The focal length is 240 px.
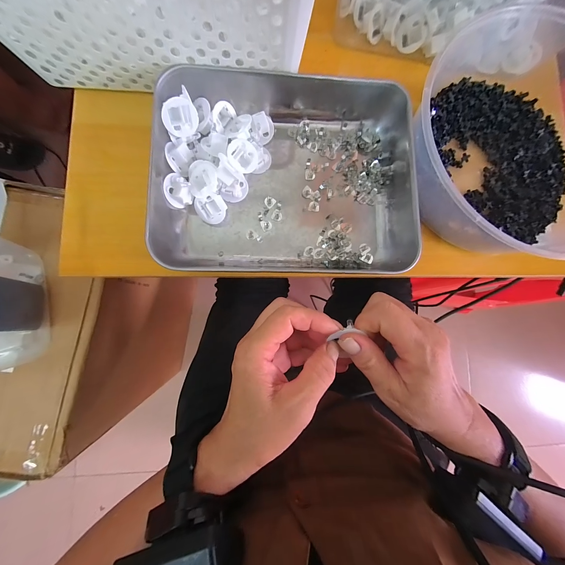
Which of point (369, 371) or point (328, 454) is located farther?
point (328, 454)

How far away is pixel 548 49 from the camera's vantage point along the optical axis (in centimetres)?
29.4

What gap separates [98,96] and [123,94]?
0.025 meters

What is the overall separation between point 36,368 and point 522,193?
614 mm

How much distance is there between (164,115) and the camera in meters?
0.220

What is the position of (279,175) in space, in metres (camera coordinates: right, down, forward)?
(-0.004, -0.121, 0.270)

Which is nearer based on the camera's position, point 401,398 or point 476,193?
point 401,398

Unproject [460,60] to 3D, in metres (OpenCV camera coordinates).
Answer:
(0.217, -0.271, 0.292)

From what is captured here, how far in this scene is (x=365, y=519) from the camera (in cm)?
15.0

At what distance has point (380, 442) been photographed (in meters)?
0.245

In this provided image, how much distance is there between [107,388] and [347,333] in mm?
372

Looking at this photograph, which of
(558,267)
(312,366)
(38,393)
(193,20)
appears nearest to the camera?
(312,366)

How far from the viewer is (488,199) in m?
0.283

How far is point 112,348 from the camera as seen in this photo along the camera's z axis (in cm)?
34.7

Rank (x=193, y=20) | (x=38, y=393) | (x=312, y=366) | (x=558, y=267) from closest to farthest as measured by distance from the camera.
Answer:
(x=312, y=366)
(x=193, y=20)
(x=38, y=393)
(x=558, y=267)

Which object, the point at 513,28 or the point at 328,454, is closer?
the point at 328,454

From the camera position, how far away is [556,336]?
2.998ft

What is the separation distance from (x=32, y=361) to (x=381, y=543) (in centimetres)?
39.1

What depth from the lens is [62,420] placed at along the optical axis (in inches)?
10.99

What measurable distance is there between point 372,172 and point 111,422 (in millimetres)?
521

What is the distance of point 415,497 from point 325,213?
0.847 feet

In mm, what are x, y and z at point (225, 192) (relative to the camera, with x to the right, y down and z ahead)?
(-61, -96, 256)

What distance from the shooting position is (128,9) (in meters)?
0.182
